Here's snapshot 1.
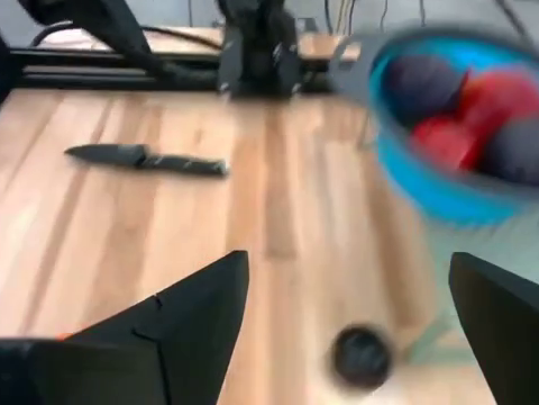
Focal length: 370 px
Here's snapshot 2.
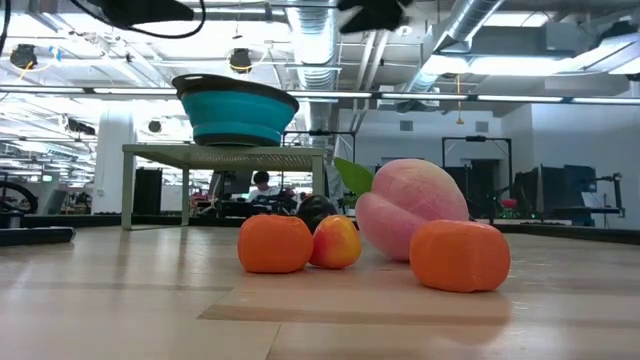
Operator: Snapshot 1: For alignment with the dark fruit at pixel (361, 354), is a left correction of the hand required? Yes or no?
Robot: No.
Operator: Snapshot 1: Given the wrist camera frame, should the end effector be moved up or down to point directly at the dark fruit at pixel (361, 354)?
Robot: down
